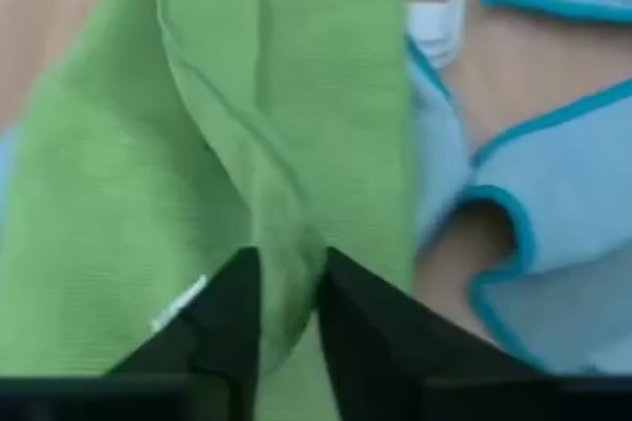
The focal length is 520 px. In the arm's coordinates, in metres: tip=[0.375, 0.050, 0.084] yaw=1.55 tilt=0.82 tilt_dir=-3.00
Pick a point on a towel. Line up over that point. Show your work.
Towel: at (615, 177)
Where the gripper would land: (314, 344)
Error right in the picture ~ 0.111 m
Error up in the picture ~ 0.051 m
Picture right, in the arm's axes = (cos(yaw), sin(yaw)) = (cos(1.55), sin(1.55)) = (0.021, 1.000)
Picture up, in the arm's axes = (-sin(yaw), cos(yaw)) = (-1.000, 0.021)
Move = error right * picture right + error up * picture up = 0.111 * (0.021, 1.000) + 0.051 * (-1.000, 0.021) = (-0.049, 0.112) m
New position = tip + move = (0.375, 0.050) + (-0.049, 0.112) = (0.326, 0.162) m
Length of the move = sqrt((-0.049)**2 + 0.112**2) = 0.122 m
Lined up before moving (within 0.02 m)? 0.122 >= 0.02, so no
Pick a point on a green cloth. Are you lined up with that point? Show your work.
Green cloth: at (185, 169)
Where the gripper would land: (314, 344)
Error right in the picture ~ -0.040 m
Error up in the picture ~ 0.056 m
Picture right, in the arm's axes = (cos(yaw), sin(yaw)) = (cos(1.55), sin(1.55)) = (0.021, 1.000)
Picture up, in the arm's axes = (-sin(yaw), cos(yaw)) = (-1.000, 0.021)
Move = error right * picture right + error up * picture up = -0.040 * (0.021, 1.000) + 0.056 * (-1.000, 0.021) = (-0.057, -0.039) m
New position = tip + move = (0.375, 0.050) + (-0.057, -0.039) = (0.318, 0.011) m
Length of the move = sqrt((-0.057)**2 + (-0.039)**2) = 0.069 m
Lined up (within 0.02 m)? 0.069 >= 0.02, so no
